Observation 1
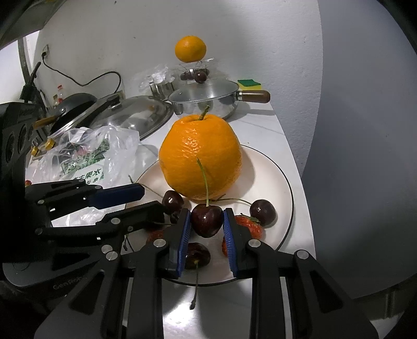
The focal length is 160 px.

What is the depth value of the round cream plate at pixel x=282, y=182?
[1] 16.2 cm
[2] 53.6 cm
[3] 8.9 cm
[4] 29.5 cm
1
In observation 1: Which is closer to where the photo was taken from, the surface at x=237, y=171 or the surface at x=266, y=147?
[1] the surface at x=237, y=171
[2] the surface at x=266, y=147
1
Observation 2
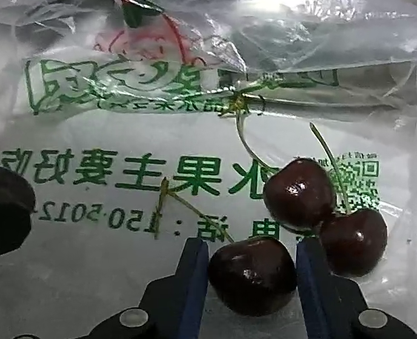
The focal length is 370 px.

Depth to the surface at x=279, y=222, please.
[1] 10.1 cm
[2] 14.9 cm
2
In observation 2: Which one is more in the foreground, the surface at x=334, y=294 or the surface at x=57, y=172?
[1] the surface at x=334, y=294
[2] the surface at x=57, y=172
1
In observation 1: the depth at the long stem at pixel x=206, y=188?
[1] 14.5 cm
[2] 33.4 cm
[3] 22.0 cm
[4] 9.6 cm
1
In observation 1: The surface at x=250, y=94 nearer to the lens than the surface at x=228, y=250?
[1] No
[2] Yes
1
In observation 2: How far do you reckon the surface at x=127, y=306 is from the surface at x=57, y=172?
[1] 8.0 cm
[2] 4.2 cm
1
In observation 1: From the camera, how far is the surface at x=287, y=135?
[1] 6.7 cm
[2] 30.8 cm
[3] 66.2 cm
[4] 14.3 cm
3
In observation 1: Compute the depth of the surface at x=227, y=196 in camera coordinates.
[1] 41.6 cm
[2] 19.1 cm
2
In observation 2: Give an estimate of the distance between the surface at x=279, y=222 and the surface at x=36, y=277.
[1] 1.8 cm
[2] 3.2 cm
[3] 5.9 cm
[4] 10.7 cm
4
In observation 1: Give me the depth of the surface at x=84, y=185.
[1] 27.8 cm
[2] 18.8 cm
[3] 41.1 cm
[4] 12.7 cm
4
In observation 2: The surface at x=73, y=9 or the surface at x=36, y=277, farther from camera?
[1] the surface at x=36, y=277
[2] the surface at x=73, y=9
2
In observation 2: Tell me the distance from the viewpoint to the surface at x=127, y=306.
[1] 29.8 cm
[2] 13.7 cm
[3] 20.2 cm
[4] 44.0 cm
2
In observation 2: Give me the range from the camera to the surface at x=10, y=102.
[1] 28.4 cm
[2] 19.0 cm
2
